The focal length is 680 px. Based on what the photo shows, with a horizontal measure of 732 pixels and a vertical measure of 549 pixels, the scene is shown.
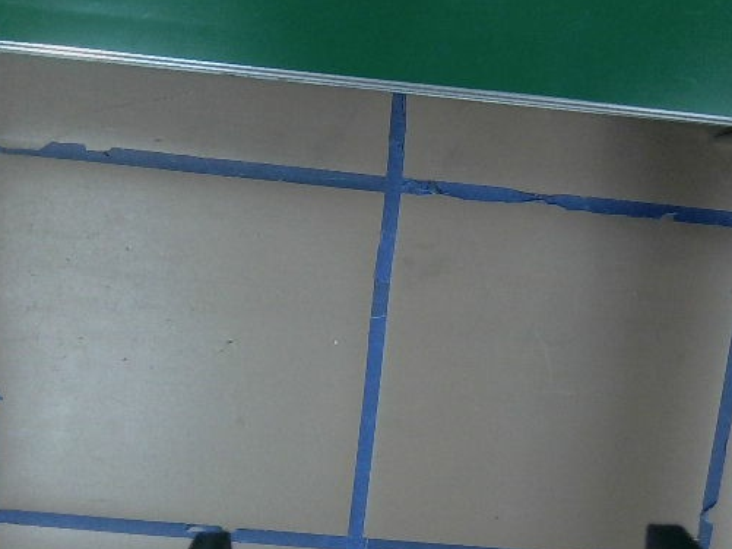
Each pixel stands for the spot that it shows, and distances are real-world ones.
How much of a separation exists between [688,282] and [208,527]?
359 mm

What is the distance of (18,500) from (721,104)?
0.492 m

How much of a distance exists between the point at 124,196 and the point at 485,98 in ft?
0.754

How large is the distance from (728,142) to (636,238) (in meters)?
0.082

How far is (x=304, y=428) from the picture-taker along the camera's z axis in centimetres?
44.6

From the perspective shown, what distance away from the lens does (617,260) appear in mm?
437

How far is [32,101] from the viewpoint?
42.4cm

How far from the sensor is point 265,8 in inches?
13.84

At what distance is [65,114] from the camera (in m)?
0.425

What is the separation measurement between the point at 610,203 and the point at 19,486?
16.89 inches

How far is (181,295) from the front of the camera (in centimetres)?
43.6

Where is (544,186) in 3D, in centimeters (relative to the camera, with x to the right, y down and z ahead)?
(11.4, -5.7, 43.2)

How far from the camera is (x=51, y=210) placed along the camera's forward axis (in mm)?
430

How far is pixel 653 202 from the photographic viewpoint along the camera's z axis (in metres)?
0.433

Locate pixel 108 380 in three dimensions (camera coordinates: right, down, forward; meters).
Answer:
(-0.167, 0.069, 0.441)

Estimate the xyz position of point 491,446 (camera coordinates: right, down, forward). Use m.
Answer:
(0.084, 0.115, 0.448)

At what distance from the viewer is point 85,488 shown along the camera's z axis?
44.9cm

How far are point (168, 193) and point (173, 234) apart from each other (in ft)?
0.084
